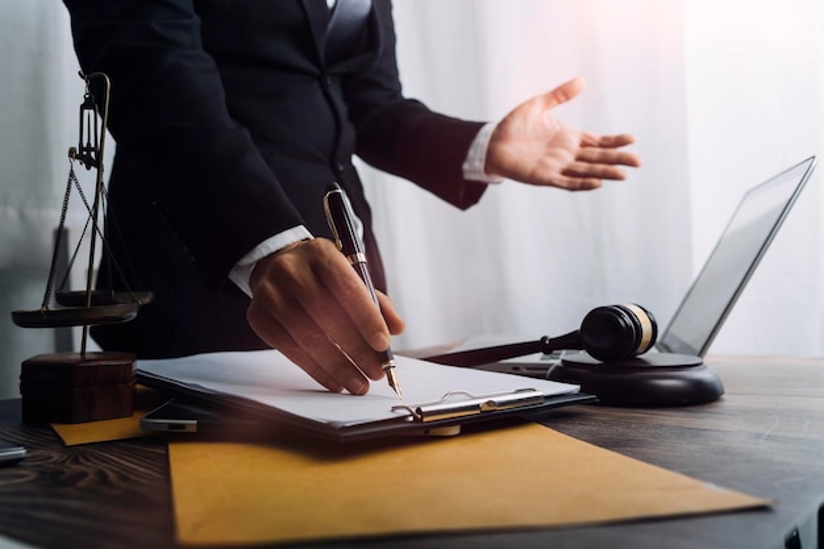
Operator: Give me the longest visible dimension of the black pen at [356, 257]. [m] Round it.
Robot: 0.15 m
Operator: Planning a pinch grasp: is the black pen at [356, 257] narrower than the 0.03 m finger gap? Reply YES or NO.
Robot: YES
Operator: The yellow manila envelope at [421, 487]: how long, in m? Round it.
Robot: 0.29 m
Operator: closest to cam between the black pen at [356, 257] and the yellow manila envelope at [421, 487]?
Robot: the yellow manila envelope
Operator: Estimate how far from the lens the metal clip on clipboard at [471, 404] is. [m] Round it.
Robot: 0.71 m
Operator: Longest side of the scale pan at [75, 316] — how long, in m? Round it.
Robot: 0.08 m
